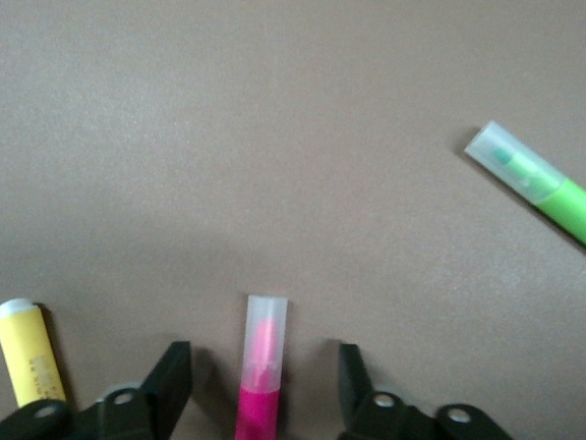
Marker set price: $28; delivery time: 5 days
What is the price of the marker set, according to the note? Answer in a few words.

$28

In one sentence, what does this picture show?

Three brightly coloured markers lie on a plain greyish-beige surface, with the black fingers of a gripper at the bottom edge.

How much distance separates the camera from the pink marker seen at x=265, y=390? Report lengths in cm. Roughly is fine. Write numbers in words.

Fourteen centimetres.

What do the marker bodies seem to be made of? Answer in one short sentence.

They seem to be made of plastic.

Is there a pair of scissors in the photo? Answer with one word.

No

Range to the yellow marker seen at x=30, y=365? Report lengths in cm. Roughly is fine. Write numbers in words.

Fifteen centimetres.

